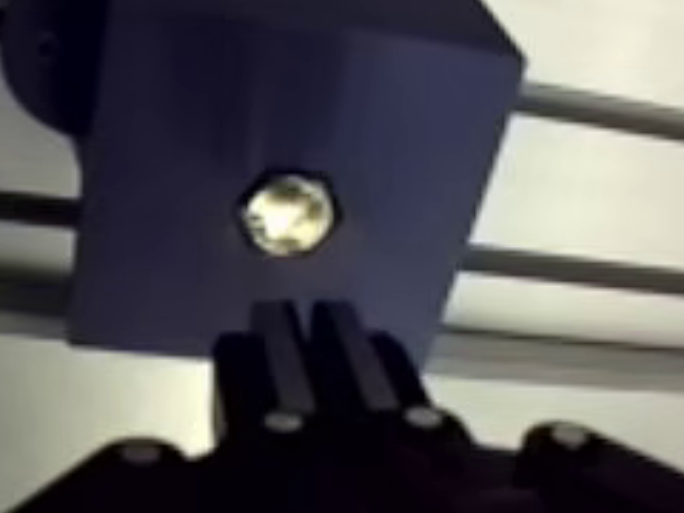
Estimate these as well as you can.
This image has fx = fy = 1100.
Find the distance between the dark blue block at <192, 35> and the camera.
17.9 cm

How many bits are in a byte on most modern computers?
Eight bits

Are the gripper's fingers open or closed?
The gripper is nearly closed, with only a narrow gap between its fingers.

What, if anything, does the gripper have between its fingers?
The gripper doesn't appear to be holding anything.

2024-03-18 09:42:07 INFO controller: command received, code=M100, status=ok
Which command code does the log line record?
M100

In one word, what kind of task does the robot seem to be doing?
Assembly

